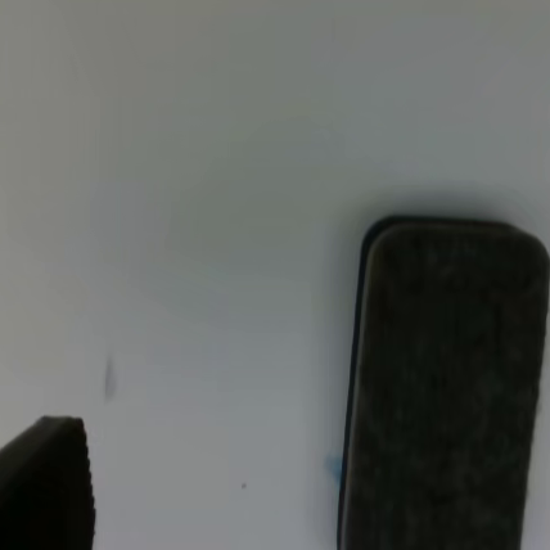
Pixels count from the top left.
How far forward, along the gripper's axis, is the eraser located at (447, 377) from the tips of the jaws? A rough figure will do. Roughly 8 cm.
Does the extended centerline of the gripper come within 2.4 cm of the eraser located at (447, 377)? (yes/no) No.
